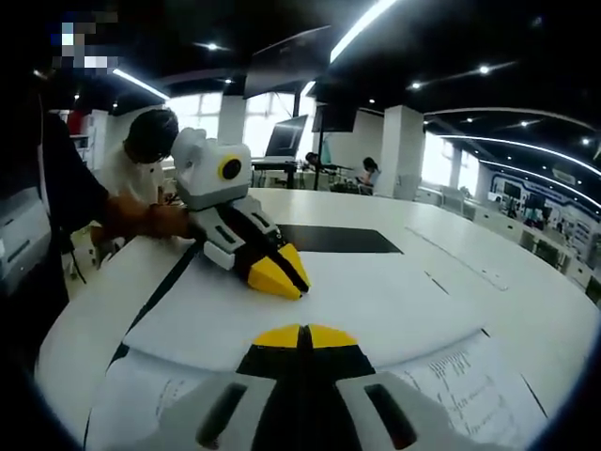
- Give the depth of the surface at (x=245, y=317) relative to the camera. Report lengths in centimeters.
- Looks like 14.2 centimeters.
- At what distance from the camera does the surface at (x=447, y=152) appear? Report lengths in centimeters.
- Somewhere near 425.9 centimeters.
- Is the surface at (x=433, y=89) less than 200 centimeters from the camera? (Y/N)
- N
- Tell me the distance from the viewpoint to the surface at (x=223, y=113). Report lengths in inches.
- 148.5 inches or so.
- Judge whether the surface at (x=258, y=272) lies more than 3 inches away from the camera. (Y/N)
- Y
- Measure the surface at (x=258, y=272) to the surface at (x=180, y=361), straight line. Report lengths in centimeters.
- Close to 9.8 centimeters.
